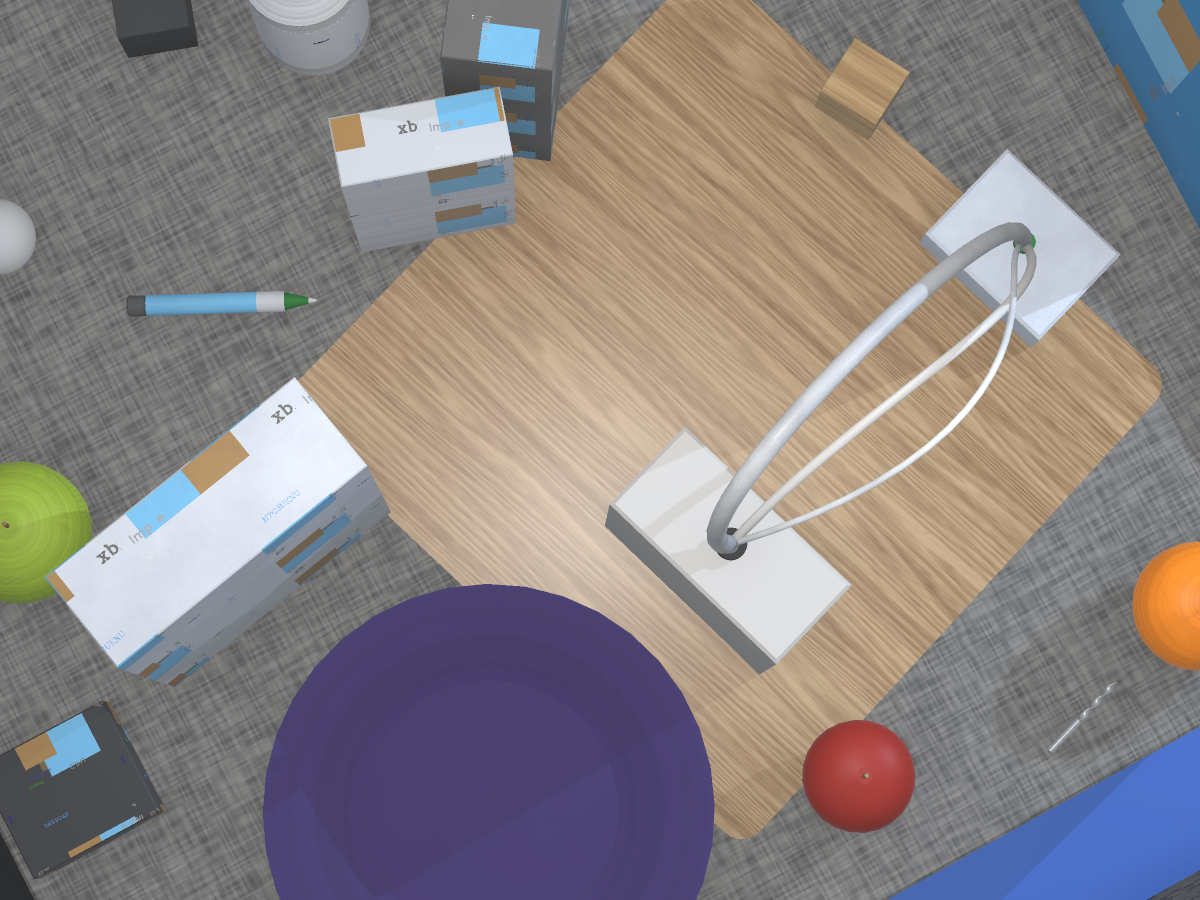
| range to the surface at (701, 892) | 1.57 meters |
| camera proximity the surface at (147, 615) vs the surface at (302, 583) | The surface at (147, 615) |
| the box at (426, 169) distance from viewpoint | 1.45 meters |
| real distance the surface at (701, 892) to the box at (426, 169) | 0.45 meters |
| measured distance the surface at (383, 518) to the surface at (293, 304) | 0.14 meters |
